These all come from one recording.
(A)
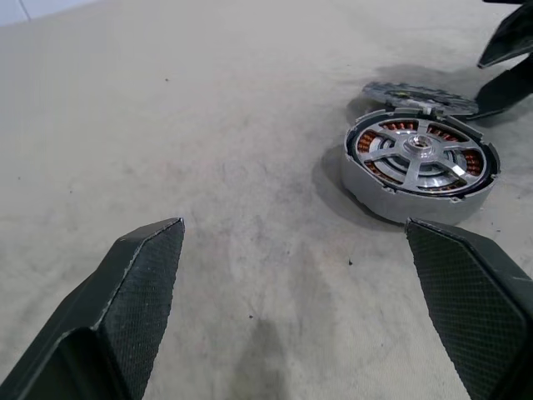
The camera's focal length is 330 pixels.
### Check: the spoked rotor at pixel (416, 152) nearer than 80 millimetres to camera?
Nope

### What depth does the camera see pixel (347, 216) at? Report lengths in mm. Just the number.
207

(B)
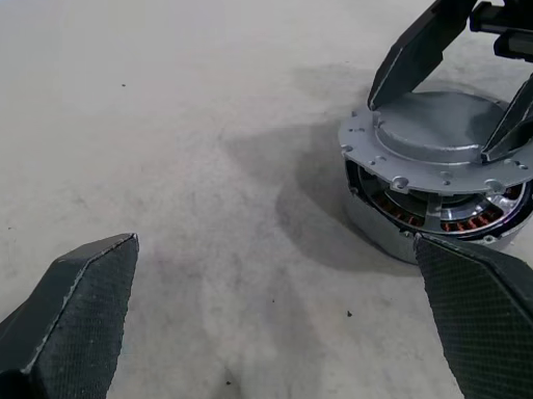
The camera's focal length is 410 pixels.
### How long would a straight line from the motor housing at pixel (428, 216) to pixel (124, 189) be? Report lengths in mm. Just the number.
175

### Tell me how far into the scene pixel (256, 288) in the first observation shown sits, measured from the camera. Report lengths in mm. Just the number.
177

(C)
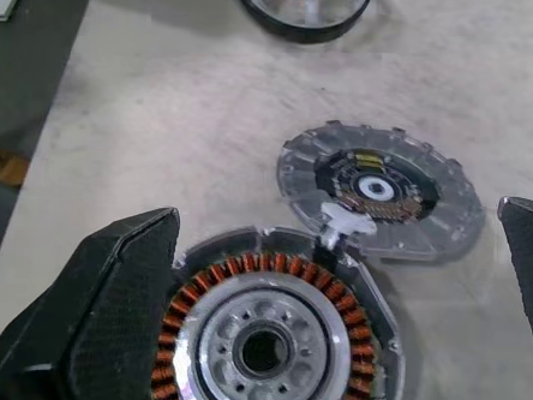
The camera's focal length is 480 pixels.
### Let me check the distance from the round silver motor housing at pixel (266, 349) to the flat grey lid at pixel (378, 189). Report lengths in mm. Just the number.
91

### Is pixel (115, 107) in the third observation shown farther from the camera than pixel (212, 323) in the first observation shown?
Yep

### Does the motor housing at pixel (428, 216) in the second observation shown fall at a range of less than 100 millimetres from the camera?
Nope

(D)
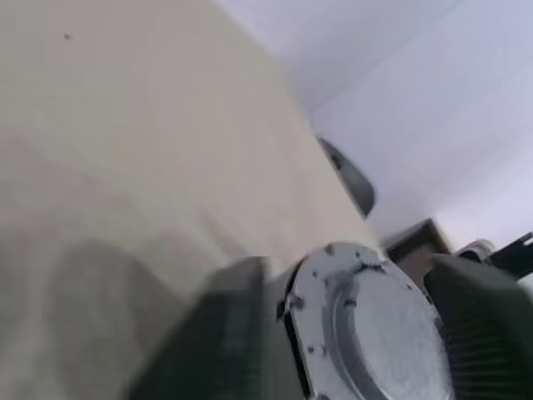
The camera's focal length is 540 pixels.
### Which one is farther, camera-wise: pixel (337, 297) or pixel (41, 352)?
pixel (337, 297)

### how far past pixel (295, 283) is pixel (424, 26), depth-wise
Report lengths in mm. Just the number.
826

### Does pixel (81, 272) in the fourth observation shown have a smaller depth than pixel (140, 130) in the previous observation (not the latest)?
Yep

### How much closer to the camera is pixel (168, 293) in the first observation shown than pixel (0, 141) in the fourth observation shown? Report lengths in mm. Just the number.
137

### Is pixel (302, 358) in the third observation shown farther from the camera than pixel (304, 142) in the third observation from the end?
Nope

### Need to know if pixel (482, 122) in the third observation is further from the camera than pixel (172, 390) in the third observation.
Yep

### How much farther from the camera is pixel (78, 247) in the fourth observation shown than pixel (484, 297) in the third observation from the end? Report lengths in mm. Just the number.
151

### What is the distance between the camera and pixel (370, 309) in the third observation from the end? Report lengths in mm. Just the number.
189

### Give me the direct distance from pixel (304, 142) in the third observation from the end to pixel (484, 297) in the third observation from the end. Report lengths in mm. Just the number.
210

